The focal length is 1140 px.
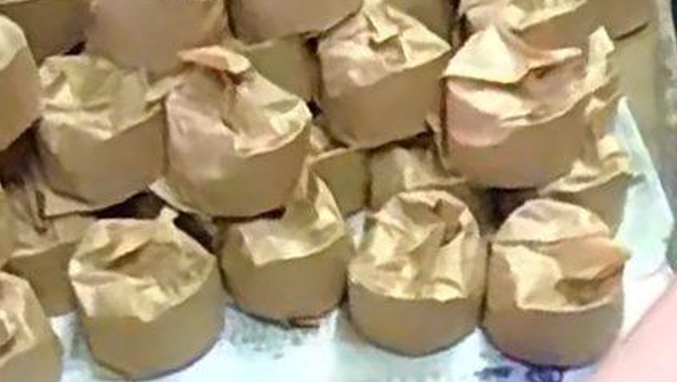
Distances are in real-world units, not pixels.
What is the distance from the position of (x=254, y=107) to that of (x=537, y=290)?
7.38 inches

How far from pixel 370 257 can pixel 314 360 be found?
0.07m

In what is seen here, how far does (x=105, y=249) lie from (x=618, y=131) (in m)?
0.32

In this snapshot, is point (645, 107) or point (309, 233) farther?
point (645, 107)

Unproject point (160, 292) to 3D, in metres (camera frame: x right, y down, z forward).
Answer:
(-0.095, 0.054, 0.611)

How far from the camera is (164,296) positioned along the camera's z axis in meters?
0.61

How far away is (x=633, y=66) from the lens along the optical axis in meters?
0.80

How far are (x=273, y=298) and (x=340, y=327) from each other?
0.136 feet

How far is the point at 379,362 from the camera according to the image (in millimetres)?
616

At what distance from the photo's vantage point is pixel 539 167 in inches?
25.63

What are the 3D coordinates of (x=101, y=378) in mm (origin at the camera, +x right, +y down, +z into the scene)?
(-129, 102, 628)

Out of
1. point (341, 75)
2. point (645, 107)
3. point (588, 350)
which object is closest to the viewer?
point (588, 350)

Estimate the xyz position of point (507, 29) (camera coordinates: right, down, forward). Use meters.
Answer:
(0.096, -0.092, 0.644)

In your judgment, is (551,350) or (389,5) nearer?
(551,350)

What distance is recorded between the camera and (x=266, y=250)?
2.018ft

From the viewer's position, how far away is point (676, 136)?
737 millimetres

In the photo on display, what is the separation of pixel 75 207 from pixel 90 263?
51 mm

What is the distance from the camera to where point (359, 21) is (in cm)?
67.2

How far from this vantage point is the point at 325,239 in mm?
625

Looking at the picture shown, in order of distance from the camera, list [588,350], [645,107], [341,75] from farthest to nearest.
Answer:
1. [645,107]
2. [341,75]
3. [588,350]

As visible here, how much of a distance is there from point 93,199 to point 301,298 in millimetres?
133

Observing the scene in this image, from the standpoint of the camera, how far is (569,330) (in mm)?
600
